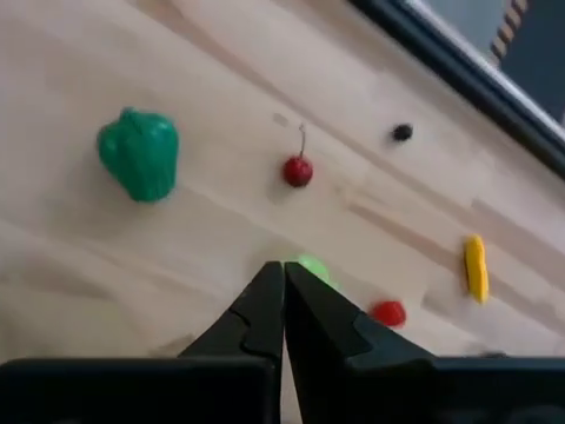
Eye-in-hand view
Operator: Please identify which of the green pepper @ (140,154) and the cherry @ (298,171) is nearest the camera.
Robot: The green pepper.
